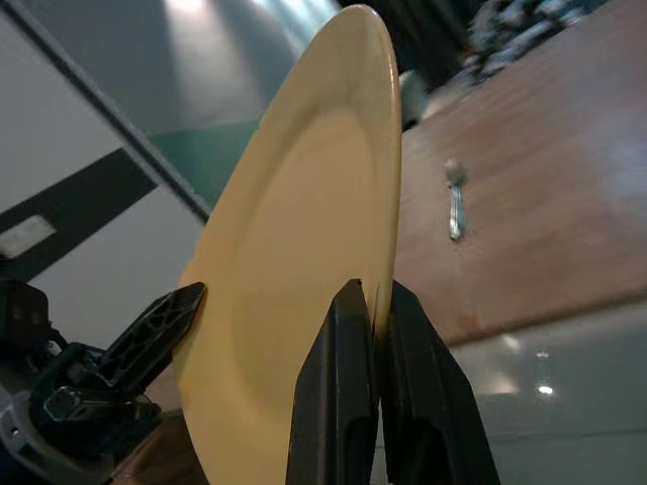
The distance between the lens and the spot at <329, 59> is 6.4in.
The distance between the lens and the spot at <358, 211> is 5.4in.
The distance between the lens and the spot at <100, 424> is 8.2in.
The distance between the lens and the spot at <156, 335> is 8.2in.
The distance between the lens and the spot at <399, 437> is 2.7in.
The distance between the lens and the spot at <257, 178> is 8.9in.
